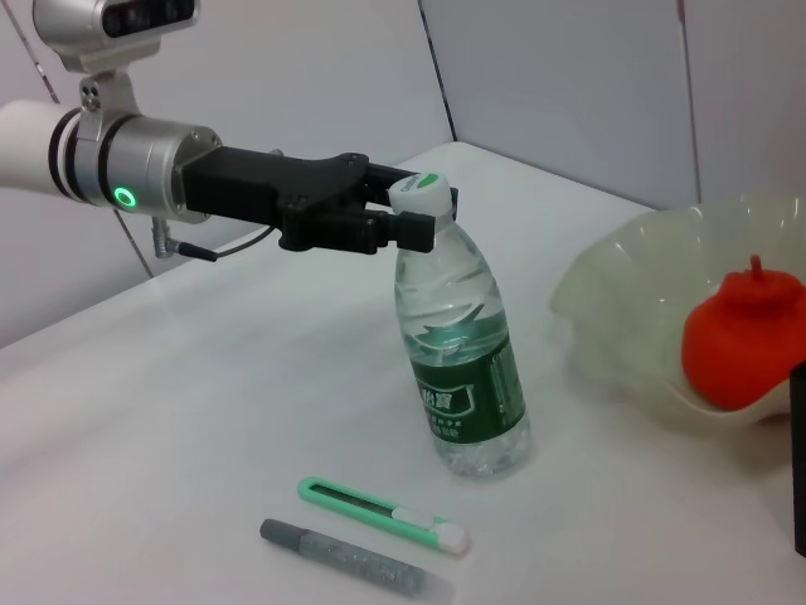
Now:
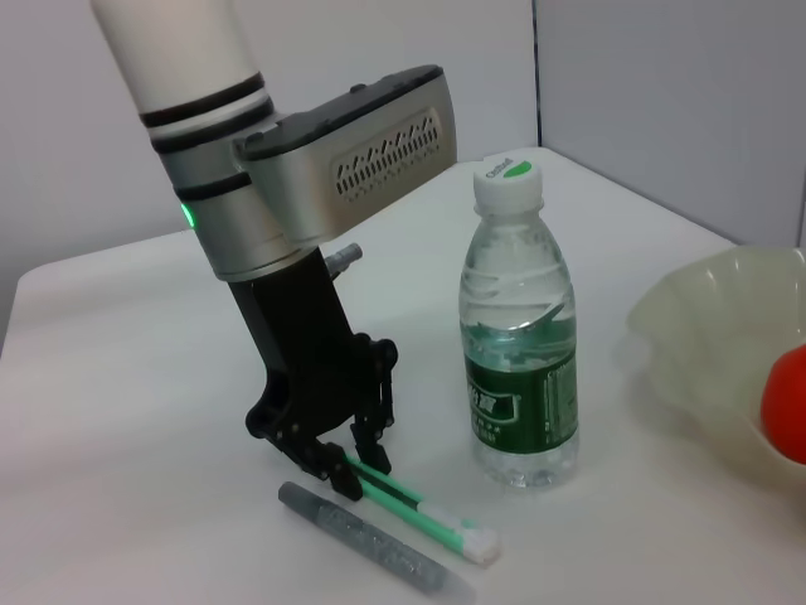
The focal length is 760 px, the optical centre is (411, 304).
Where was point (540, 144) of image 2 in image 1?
[455, 138]
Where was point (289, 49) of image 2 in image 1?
[192, 91]
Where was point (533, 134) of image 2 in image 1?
[446, 129]
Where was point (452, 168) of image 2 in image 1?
hidden
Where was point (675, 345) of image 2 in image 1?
[600, 318]
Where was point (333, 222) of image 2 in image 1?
moved
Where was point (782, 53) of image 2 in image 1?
[652, 27]
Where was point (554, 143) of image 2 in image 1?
[467, 135]
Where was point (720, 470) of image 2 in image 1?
[657, 425]
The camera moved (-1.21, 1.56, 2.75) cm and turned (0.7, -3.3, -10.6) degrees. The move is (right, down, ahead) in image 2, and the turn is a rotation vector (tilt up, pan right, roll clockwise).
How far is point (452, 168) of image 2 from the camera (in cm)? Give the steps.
Same point in image 1: hidden, so can't triangulate
Depth by eye ≈ 88.9 cm
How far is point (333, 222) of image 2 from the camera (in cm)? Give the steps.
Same point in image 1: it moved, so can't triangulate
Depth by eye ≈ 30.2 cm
